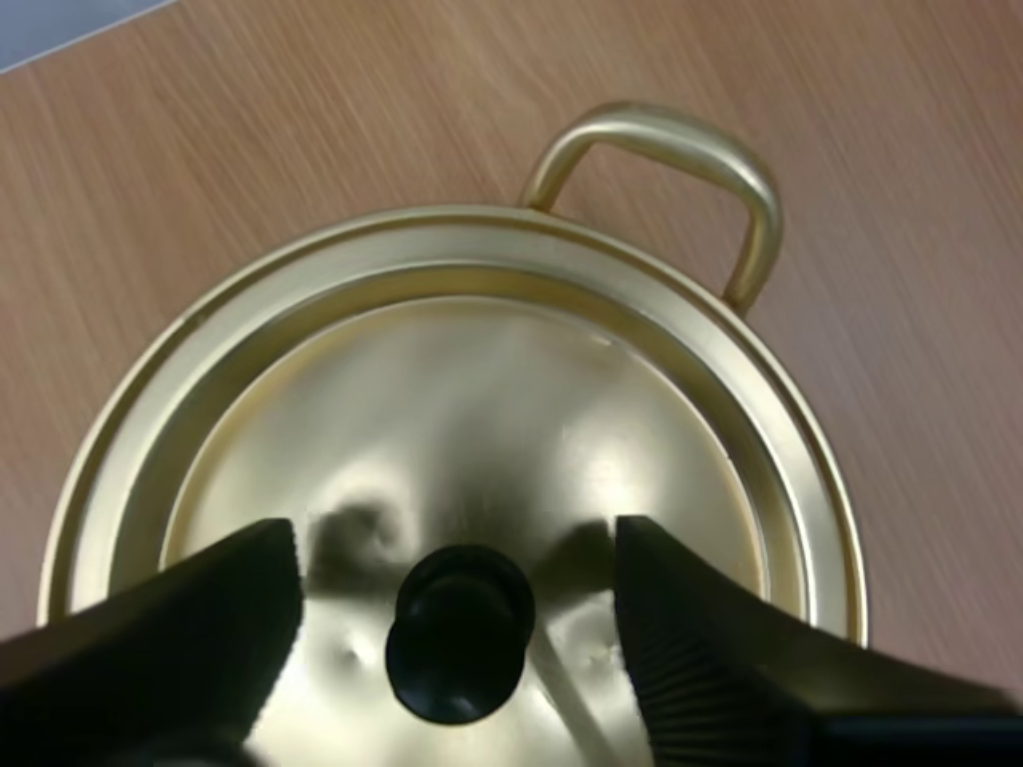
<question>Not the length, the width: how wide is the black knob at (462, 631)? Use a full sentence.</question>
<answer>Measured across, the black knob at (462, 631) comes to 24 millimetres.</answer>
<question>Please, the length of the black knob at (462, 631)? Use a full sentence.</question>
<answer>The longest measurement of the black knob at (462, 631) is around 34 millimetres.</answer>
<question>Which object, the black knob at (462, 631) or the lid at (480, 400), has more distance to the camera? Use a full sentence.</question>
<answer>Between the black knob at (462, 631) and the lid at (480, 400), the one lying at greater depth is the lid.</answer>
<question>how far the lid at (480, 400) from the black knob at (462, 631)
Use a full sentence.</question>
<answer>Measured point to point, the lid at (480, 400) and the black knob at (462, 631) are 51 millimetres apart.</answer>
